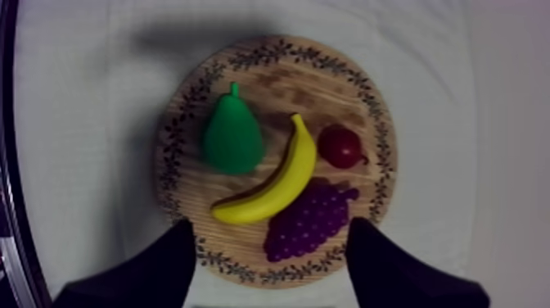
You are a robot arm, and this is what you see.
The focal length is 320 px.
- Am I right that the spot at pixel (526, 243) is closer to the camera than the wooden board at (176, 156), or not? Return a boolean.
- false
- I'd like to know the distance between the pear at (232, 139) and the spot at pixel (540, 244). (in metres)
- 0.500m
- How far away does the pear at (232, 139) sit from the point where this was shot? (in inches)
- 12.1in
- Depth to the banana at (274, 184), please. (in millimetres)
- 343mm
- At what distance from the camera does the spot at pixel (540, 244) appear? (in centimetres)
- 38.0cm
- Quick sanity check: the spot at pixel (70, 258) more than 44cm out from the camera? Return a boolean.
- false
